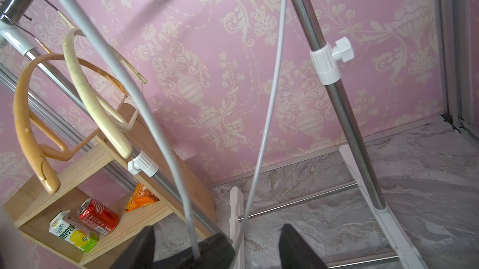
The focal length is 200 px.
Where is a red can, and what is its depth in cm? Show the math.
Position in the image: (99, 218)
Edges: (81, 205), (113, 228)
Apparent size = √((113 - 81)² + (228 - 205)²) = 39 px
Real size ≈ 12.0 cm
Depth = focal length · real size / apparent size = 200 · 12.0 / 39 = 61.5 cm
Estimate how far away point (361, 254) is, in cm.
42.4
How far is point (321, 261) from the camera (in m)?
0.071
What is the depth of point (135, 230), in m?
0.585
